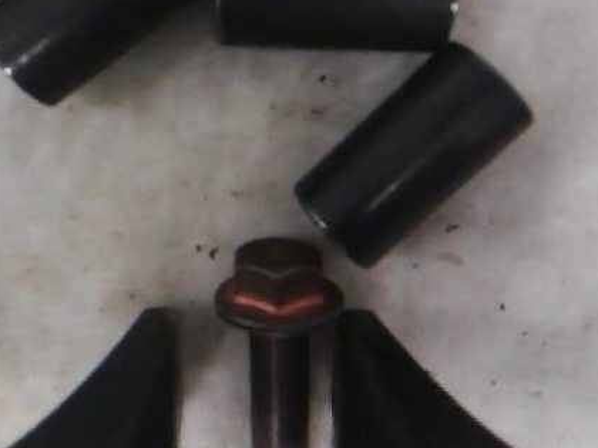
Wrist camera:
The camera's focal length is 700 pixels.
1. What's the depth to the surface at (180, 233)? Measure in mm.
120 millimeters
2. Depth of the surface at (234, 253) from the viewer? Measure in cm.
12.1 centimeters
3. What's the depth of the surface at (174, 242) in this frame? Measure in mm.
120 millimeters
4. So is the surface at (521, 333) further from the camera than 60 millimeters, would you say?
Yes
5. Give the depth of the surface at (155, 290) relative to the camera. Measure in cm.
12.2 centimeters
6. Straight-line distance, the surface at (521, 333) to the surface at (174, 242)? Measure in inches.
2.5 inches
